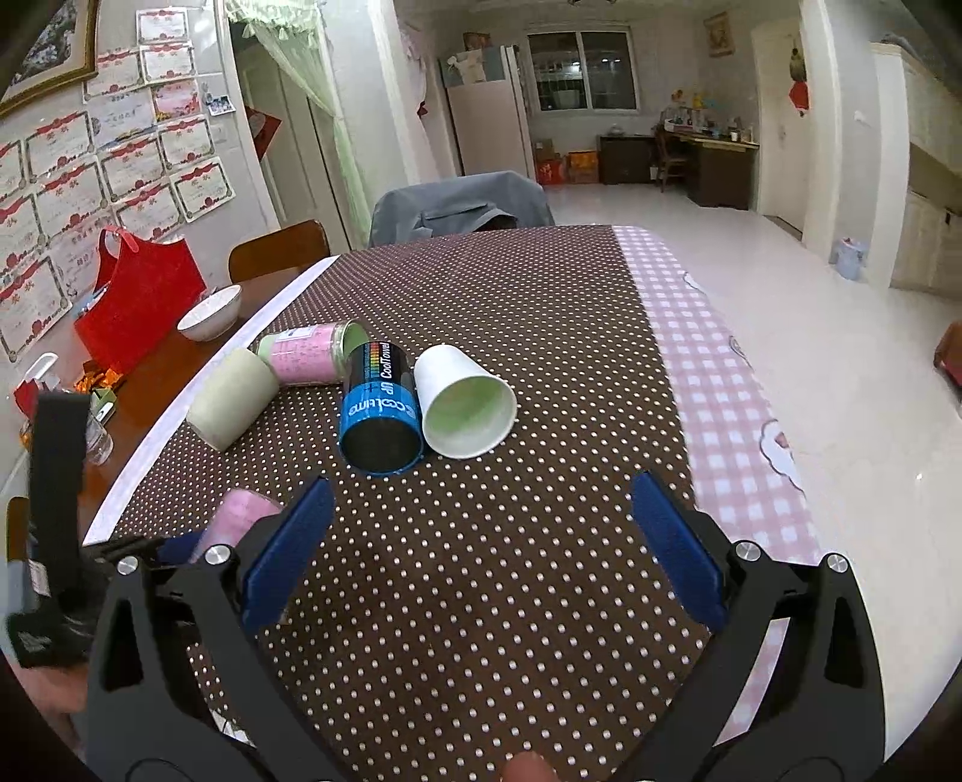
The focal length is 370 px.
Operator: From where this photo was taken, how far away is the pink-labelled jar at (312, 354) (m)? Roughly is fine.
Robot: ~0.36 metres.
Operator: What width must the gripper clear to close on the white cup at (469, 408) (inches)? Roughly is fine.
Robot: ~3 inches.
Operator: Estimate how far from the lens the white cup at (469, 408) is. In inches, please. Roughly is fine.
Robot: ~12 inches.
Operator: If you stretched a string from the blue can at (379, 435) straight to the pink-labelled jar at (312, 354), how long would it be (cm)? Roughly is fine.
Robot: ~15 centimetres.
